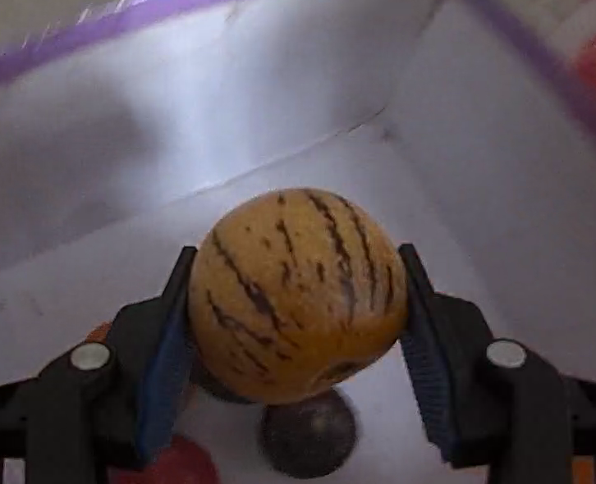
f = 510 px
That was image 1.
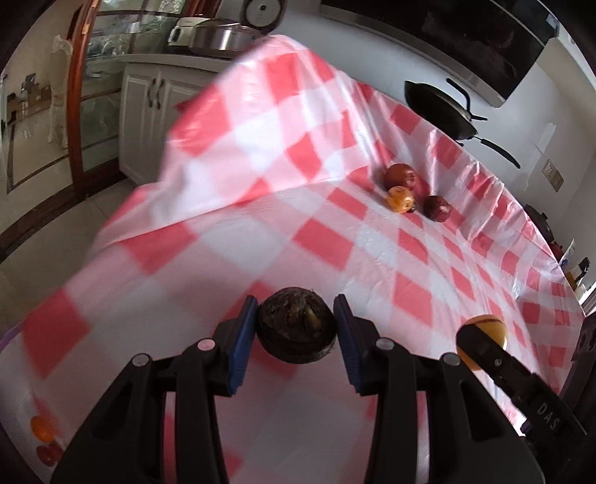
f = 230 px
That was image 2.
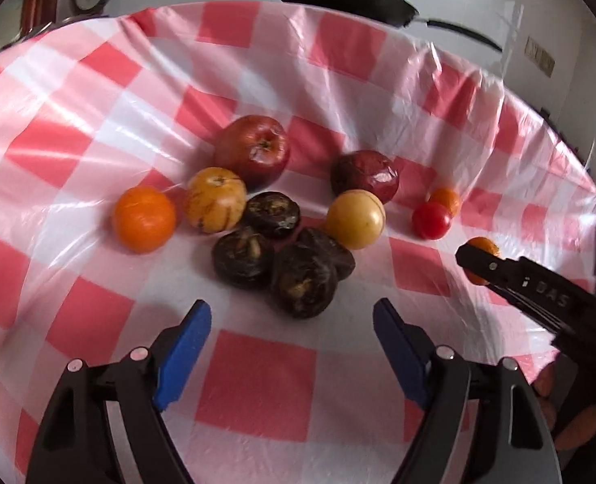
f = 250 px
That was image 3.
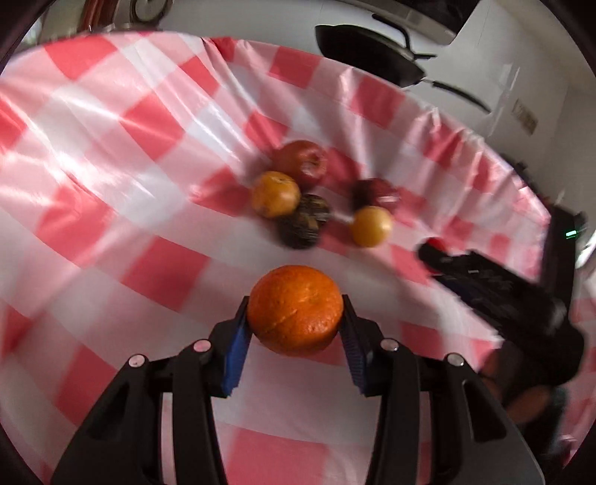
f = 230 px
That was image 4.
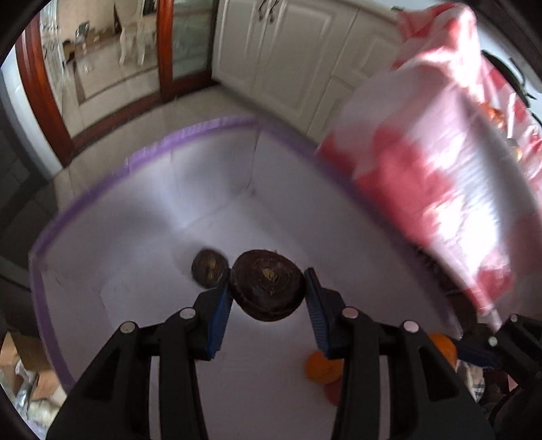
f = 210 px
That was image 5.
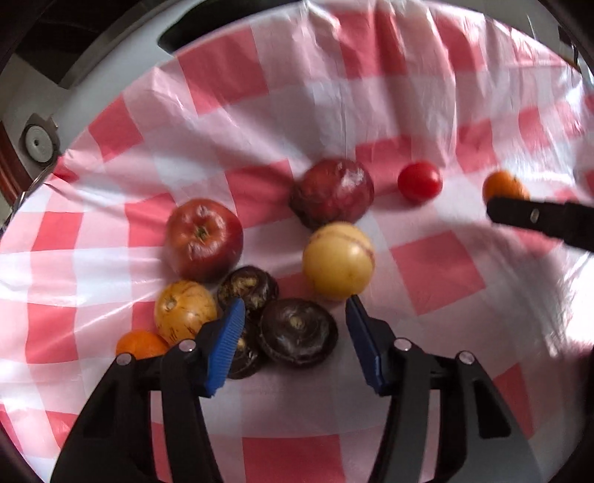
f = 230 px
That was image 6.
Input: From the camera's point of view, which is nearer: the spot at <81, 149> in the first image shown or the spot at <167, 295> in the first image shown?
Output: spot at <167, 295> in the first image shown
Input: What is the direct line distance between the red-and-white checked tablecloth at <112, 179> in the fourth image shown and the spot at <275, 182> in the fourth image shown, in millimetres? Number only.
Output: 146
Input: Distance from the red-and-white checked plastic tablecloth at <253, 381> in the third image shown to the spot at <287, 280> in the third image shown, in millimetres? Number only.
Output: 57
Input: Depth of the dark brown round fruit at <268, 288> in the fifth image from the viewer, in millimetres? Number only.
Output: 100
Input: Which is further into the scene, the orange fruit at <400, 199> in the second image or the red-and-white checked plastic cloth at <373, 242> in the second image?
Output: orange fruit
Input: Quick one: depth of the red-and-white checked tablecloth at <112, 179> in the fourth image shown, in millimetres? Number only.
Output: 130
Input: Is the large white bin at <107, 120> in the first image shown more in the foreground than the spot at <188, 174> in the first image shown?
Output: yes
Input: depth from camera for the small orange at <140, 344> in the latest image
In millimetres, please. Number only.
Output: 116
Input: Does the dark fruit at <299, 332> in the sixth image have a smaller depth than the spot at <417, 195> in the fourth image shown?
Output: yes
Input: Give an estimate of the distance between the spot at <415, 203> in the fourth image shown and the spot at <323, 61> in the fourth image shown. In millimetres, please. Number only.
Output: 235
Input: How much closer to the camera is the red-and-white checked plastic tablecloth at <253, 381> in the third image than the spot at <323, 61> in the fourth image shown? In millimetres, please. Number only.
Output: 96
